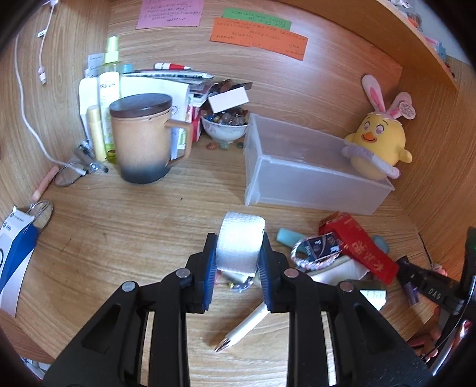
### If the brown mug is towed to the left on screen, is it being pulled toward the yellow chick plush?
no

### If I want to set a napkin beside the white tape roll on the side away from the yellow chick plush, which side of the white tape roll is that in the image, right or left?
left

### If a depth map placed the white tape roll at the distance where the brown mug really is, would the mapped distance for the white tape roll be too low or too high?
too high

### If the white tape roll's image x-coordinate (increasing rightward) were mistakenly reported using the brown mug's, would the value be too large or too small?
too small

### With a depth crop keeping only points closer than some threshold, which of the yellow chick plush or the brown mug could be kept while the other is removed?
the brown mug

